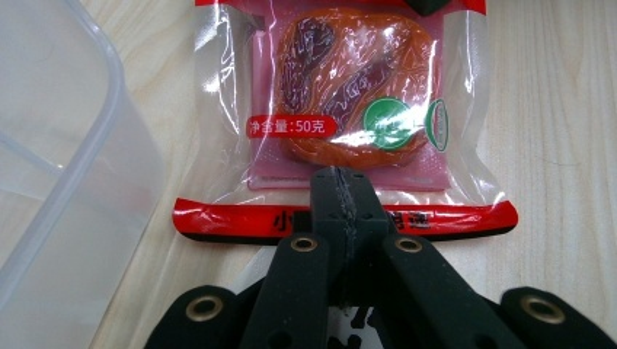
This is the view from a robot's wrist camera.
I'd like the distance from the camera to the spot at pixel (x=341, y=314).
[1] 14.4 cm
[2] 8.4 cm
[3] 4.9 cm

[2] 8.4 cm

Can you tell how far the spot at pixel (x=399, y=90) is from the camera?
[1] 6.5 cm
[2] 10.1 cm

[2] 10.1 cm

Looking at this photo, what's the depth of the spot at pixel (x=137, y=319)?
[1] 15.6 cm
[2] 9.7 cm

[2] 9.7 cm

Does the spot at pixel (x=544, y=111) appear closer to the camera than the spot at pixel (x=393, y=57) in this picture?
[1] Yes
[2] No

[2] No

